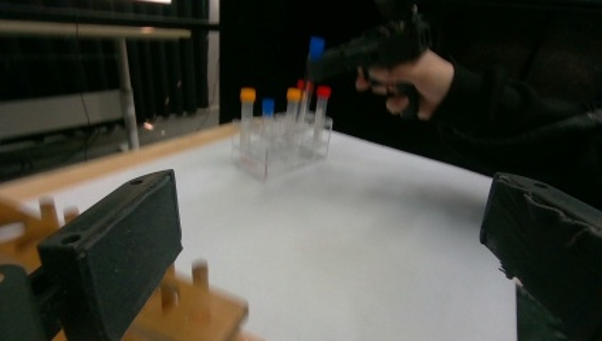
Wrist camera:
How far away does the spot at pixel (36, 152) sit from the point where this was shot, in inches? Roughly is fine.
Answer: Approx. 69 inches.
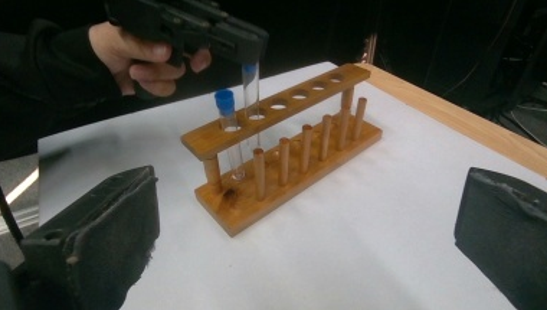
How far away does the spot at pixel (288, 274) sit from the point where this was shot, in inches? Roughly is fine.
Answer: Approx. 10 inches.
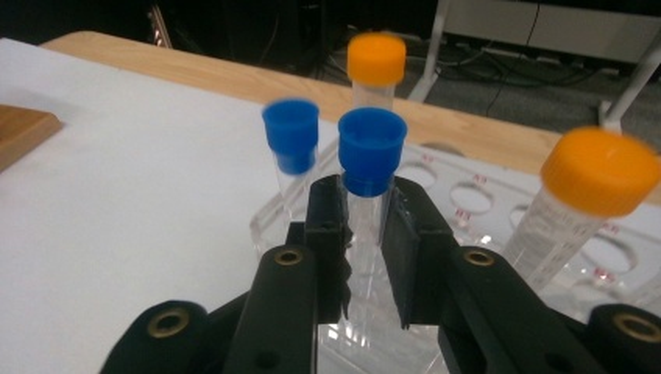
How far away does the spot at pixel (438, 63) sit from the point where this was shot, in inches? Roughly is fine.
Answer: Approx. 68 inches.
